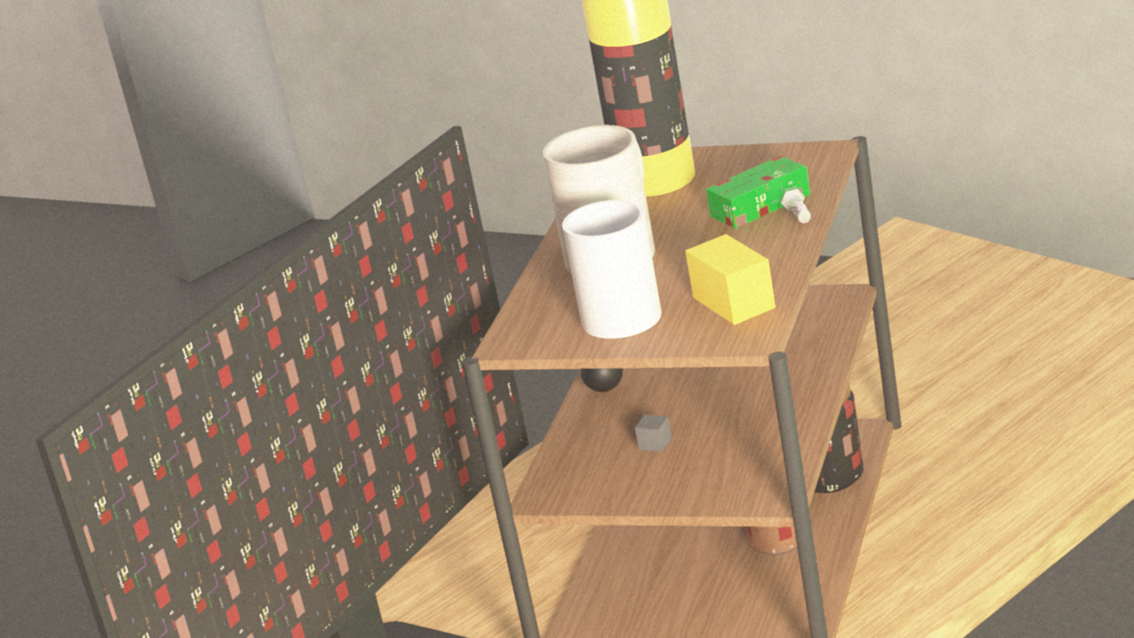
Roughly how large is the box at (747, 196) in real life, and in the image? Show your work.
Physical span ≈ 9.4 cm
Edge pixels: (710, 213), (806, 170)
Span in the image = √((806 - 710)² + (213 - 170)²) = 105 px
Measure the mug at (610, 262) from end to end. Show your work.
Physical span ≈ 11.5 cm
Edge pixels: (600, 201), (624, 336)
Span in the image = √((624 - 600)² + (336 - 201)²) = 137 px
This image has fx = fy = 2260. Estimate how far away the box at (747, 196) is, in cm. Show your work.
Distance = focal length × physical span / span in the image = 2260 × 9.4 / 105 = 202.3 cm
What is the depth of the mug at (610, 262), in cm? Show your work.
Distance = focal length × physical span / span in the image = 2260 × 11.5 / 137 = 189.7 cm
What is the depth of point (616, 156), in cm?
191.1
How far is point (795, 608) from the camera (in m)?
2.009
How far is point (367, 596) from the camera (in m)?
1.938
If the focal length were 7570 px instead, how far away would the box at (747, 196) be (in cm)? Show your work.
Distance = focal length × physical span / span in the image = 7570 × 9.4 / 105 = 677.7 cm
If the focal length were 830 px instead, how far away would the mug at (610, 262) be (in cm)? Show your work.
Distance = focal length × physical span / span in the image = 830 × 11.5 / 137 = 69.7 cm
